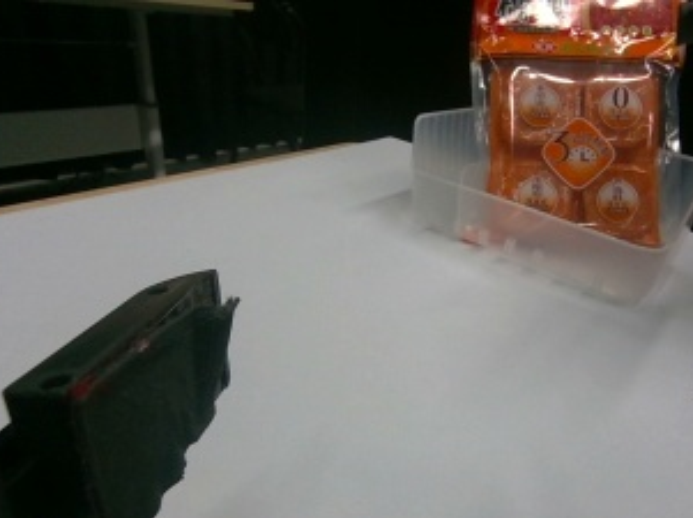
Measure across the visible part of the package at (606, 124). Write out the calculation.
Physical size ≈ 16.2 cm
Edges: (480, 124), (675, 124)
Size in the image = 675 − 480 = 195 px
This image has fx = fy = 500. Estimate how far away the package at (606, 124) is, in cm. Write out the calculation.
Depth = focal length × physical size ÷ size in the image = 500 × 16.2 ÷ 195 = 41.5 cm
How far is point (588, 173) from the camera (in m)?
0.420
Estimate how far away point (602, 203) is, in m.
0.419
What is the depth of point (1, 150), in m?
1.439
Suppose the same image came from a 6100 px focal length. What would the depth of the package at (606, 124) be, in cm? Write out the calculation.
Depth = focal length × physical size ÷ size in the image = 6100 × 16.2 ÷ 195 = 506.8 cm
